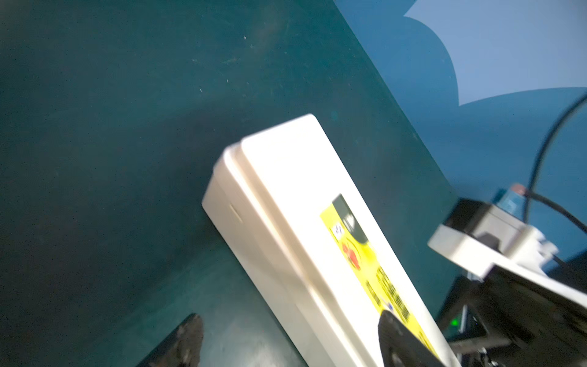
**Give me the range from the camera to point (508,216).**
Its depth is about 14.0 centimeters.

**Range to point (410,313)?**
Somewhere near 15.7 centimeters.

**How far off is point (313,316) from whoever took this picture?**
13.5 centimeters, roughly.

